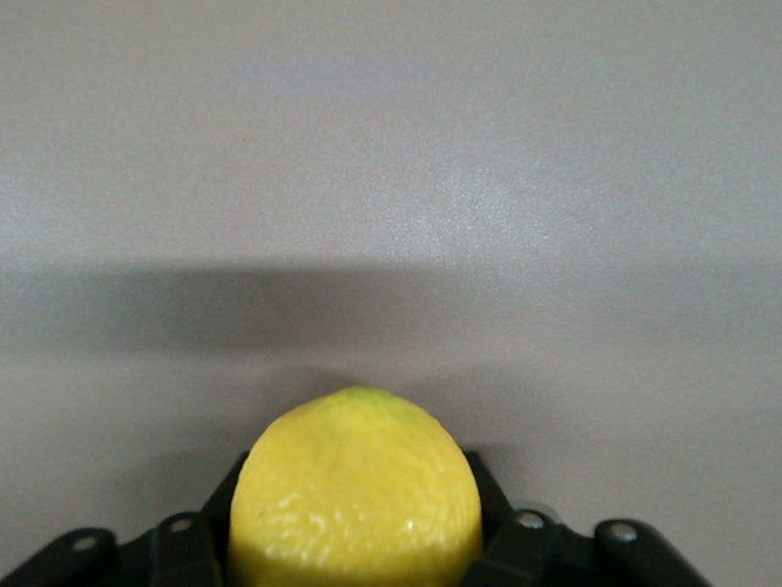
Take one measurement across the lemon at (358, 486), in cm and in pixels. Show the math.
Physical size ≈ 5.9 cm
Opposite edges: (236, 486), (475, 486)
Apparent size = 475 - 236 = 239 px
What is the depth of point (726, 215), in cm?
15.5
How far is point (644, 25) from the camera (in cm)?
14.9
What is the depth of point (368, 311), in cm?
15.1
